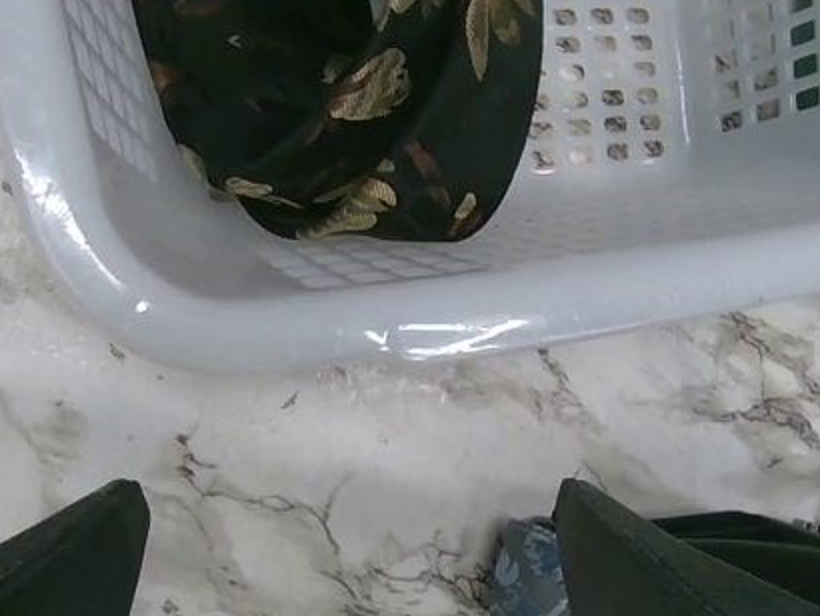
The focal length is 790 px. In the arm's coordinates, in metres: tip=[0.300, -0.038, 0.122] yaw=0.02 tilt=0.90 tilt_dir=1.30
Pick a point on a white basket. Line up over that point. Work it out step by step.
White basket: at (341, 325)
Where the gripper would land: (248, 449)
Gap right in the image: about -0.001 m
Gap up in the image: about 0.033 m
Image right, in the arm's axes = (cos(yaw), sin(yaw)) = (cos(0.02), sin(0.02)) = (1.000, 0.020)
Image up, in the arm's axes = (-sin(yaw), cos(yaw)) = (-0.020, 1.000)
Move = gap right * image right + gap up * image up = -0.001 * (1.000, 0.020) + 0.033 * (-0.020, 1.000) = (-0.002, 0.033) m
Goal = tip + move = (0.300, -0.038) + (-0.002, 0.033) = (0.298, -0.005) m
Length of the move = sqrt((-0.002)^2 + 0.033^2) = 0.033 m
Lined up before moving (within 0.02 m)? 0.033 >= 0.02, so no
